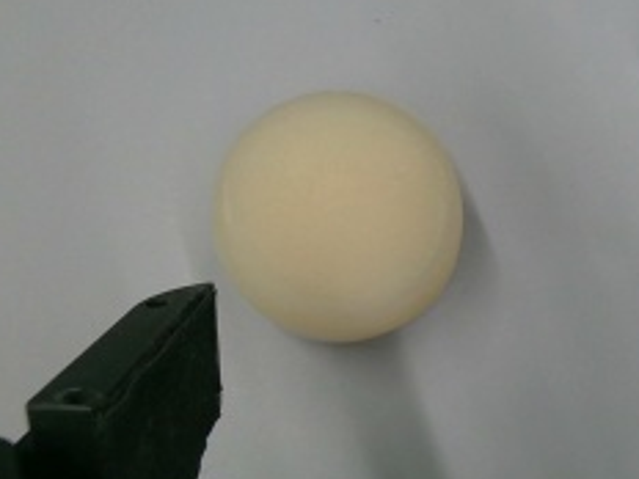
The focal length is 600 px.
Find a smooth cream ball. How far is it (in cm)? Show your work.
Location: (340, 207)
Edge pixels: (216, 217), (461, 217)
Span in pixels = 461 - 216 = 245 px
Physical span ≈ 6.2 cm
Depth = focal length × physical span / span in pixels = 600 × 6.2 / 245 = 15.2 cm
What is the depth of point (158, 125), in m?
0.190
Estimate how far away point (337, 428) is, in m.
0.172
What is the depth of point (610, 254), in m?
0.187
